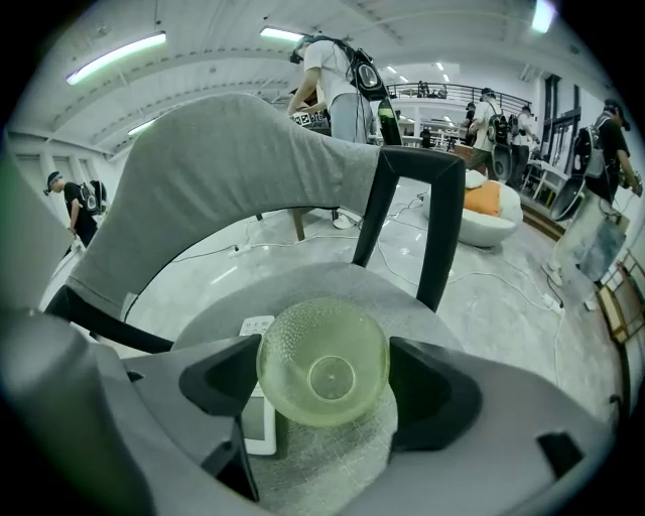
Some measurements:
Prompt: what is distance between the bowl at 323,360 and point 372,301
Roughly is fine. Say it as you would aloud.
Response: One hundred sixty-three millimetres

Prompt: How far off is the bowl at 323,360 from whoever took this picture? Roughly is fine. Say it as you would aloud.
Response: Seventy-seven millimetres

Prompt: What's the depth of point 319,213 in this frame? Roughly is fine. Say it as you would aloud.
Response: One thousand five hundred eleven millimetres

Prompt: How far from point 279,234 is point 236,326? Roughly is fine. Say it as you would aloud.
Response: One thousand one hundred eighty millimetres

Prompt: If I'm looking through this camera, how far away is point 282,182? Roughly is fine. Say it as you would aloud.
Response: Two hundred sixty-seven millimetres

